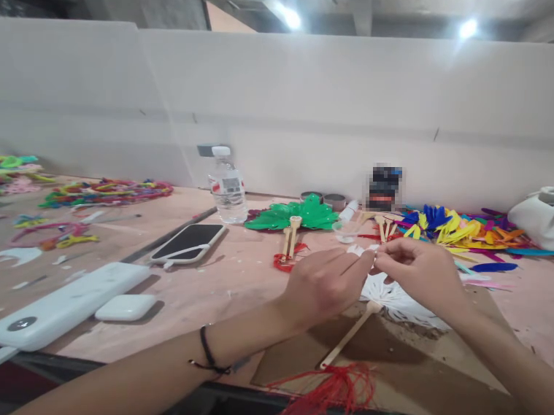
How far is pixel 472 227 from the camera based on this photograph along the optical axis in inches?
18.31

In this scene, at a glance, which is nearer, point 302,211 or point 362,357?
point 362,357

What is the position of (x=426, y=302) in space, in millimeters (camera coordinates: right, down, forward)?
(145, 126, 196)

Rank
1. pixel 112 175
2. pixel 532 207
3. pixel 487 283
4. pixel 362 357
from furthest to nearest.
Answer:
pixel 112 175
pixel 532 207
pixel 487 283
pixel 362 357

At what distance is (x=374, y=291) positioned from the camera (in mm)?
332

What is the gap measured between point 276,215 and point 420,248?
0.412 m

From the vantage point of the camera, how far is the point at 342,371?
23.5 centimetres

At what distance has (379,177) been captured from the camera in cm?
59.6

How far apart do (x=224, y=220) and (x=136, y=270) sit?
23.5cm

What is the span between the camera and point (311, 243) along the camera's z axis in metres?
0.497

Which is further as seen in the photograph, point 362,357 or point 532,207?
point 532,207

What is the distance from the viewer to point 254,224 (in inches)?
23.13

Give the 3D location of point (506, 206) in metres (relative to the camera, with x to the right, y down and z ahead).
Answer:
(0.687, -0.007, 0.552)

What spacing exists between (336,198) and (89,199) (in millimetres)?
649

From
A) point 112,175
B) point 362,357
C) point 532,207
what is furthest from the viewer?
point 112,175

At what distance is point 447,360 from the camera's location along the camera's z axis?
0.222 metres

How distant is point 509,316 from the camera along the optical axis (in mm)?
258

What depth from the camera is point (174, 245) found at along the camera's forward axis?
0.512 meters

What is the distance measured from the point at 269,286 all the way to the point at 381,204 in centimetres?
41.6

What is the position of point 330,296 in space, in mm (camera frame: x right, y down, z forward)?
(51, 114, 216)

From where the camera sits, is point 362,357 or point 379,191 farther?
point 379,191

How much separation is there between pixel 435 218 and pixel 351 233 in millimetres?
240

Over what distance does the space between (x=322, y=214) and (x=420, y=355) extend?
0.409m
